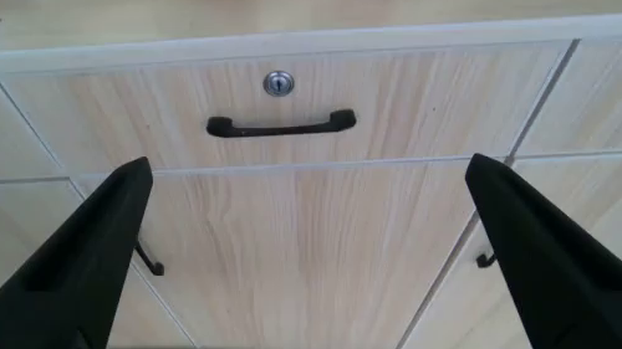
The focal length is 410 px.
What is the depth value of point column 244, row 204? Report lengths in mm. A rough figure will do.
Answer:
514
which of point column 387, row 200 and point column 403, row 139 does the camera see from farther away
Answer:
point column 387, row 200
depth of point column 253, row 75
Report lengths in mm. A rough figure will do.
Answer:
339
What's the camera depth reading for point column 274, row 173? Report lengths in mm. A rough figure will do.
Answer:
464
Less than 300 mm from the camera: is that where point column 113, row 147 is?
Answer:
no
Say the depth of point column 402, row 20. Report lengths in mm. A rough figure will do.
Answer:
328
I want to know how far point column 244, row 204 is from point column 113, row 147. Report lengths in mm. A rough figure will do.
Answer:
176
